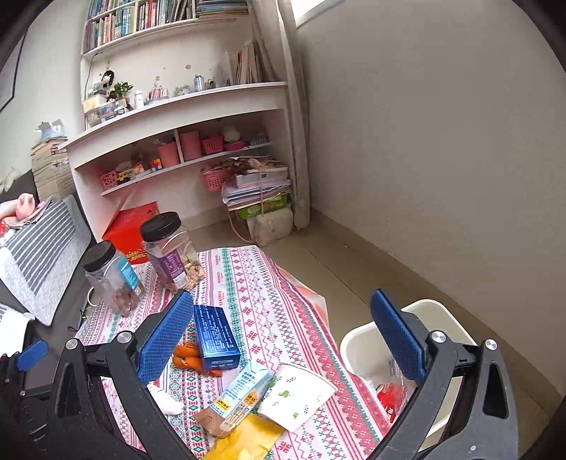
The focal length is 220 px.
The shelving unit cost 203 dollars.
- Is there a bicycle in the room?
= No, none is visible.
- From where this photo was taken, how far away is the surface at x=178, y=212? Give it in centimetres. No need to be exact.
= 123
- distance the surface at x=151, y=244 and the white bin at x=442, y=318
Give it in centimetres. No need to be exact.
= 59
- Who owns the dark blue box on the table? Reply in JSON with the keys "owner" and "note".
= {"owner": null, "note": "The photo can't show who owns the box."}
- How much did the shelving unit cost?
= 203 dollars
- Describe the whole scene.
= A gripper with blue pads reaches toward a table covered with a patterned cloth, where several packages and two dark-lidded jars sit. A white bin stands on the tiled floor to the right, next to a plain wall. Behind the table, white shelves hold books, baskets and other household items.
